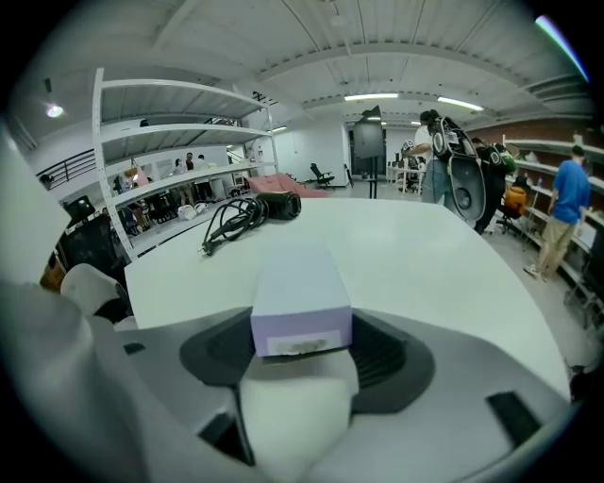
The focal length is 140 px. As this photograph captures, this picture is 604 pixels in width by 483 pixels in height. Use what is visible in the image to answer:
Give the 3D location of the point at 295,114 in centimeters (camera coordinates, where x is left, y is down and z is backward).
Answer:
(18.8, -447.6, -413.2)

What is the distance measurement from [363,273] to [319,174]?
5374 mm

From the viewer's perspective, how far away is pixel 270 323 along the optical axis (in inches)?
3.03

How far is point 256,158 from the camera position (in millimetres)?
1773

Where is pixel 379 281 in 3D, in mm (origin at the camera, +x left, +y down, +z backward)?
(-91, 49, -148)

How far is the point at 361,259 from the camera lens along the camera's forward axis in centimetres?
18.7

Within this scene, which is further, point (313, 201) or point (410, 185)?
point (410, 185)

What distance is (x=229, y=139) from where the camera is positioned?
4.971 ft

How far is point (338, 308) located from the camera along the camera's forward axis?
0.080 meters

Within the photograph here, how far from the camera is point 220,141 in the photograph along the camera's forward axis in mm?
1523

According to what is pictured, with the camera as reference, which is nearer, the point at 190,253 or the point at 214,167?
the point at 190,253

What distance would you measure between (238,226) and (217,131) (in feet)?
5.058

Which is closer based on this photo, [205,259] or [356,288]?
[356,288]

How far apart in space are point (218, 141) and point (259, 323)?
216.0cm

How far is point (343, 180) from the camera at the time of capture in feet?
16.620

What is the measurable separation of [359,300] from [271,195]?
0.316 meters

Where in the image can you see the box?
(294, 277)

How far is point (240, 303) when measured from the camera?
0.142m
